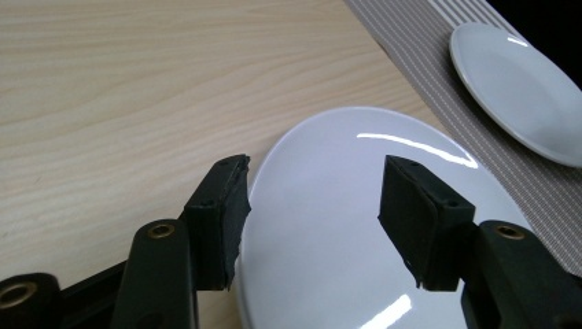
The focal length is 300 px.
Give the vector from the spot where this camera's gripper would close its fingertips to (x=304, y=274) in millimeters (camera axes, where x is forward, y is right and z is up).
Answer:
(45, -3, -51)

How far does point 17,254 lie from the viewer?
5.05 inches

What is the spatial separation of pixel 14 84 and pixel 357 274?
220 millimetres

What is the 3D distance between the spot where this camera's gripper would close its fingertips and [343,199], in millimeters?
84

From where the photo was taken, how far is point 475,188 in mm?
220

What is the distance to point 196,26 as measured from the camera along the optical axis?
0.231 meters

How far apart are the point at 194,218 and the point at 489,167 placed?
277mm

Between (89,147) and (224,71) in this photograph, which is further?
(224,71)

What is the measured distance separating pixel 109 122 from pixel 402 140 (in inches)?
7.68

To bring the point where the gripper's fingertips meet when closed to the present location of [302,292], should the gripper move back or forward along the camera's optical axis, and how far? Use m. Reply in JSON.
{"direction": "forward", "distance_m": 0.039}

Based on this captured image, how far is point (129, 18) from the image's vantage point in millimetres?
214

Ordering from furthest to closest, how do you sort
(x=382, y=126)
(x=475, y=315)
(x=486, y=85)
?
(x=486, y=85)
(x=382, y=126)
(x=475, y=315)

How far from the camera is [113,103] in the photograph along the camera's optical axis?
0.177 m

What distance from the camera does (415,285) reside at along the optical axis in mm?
179

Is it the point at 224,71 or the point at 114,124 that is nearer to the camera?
the point at 114,124

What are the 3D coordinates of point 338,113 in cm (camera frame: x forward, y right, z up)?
(19.8, 3.1, 3.4)

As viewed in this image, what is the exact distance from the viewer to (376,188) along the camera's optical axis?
0.674 feet

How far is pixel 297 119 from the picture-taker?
8.54 inches

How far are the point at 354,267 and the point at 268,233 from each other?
58 millimetres

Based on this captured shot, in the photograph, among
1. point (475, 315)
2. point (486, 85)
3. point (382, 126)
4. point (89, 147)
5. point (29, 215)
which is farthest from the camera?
point (486, 85)

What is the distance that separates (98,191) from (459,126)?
0.951 feet

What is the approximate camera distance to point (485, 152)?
27.2 cm

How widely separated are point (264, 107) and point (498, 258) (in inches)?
7.00

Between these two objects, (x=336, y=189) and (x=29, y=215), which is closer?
(x=29, y=215)

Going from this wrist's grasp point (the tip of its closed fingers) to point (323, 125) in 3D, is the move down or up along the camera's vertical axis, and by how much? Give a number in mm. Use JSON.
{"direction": "up", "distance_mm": 33}

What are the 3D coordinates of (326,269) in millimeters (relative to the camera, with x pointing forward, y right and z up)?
(166, 19, -58)

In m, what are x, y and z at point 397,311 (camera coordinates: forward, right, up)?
(0.168, 0.060, -0.084)
